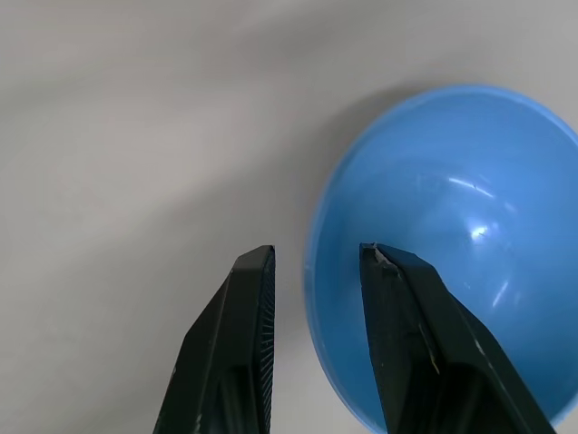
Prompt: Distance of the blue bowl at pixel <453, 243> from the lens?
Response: Around 5.9 inches

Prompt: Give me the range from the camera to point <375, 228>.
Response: Around 5.5 inches

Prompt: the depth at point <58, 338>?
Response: Around 5.7 inches

